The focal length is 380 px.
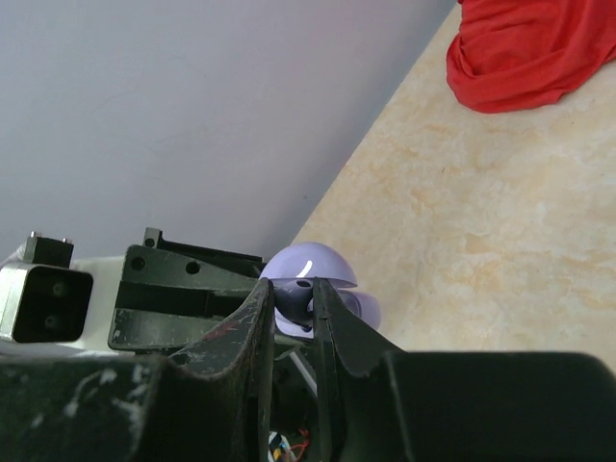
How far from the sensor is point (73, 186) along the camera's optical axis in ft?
1.889

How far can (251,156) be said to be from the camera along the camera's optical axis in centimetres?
68.9

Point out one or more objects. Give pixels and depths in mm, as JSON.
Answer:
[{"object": "crumpled red cloth", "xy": [524, 53], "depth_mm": 484}]

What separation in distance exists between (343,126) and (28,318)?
0.650m

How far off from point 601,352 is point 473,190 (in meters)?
0.236

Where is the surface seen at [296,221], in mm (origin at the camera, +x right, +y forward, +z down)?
(-23, 786, -26)

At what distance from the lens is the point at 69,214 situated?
1.929ft

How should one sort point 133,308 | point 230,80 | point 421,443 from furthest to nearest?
point 230,80 → point 133,308 → point 421,443

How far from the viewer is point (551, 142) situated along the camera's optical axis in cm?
44.7

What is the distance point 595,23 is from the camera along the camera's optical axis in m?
0.424

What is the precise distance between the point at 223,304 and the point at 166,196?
468mm

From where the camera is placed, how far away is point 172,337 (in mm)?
206

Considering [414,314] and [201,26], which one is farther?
[201,26]

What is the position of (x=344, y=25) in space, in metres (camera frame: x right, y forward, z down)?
(0.065, 0.672, -0.374)

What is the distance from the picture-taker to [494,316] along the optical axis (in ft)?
1.343

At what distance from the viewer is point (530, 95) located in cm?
48.0

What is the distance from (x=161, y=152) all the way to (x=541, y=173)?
21.57 inches

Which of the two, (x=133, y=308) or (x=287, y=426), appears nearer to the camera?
(x=133, y=308)
